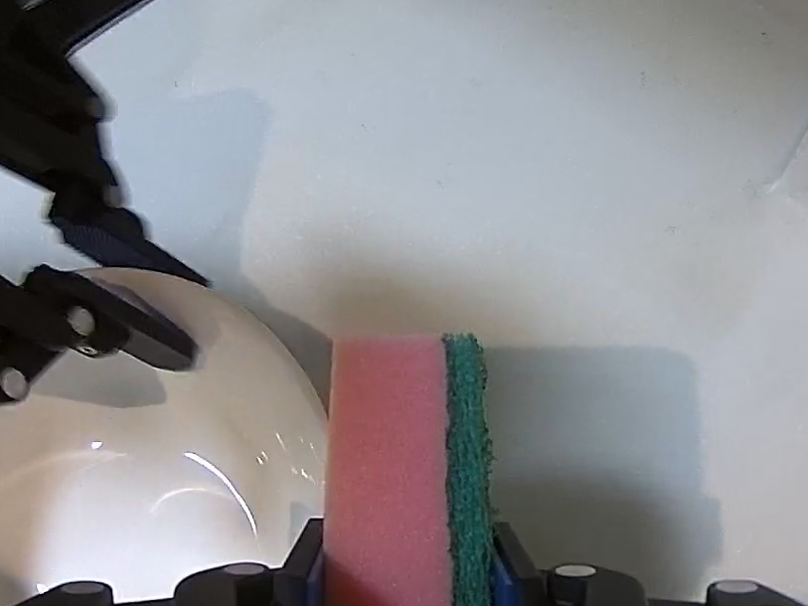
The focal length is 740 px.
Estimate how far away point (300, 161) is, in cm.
32.5
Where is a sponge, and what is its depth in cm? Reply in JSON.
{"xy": [405, 494], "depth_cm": 12.6}
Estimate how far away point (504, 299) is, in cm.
29.1
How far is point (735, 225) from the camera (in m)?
0.308
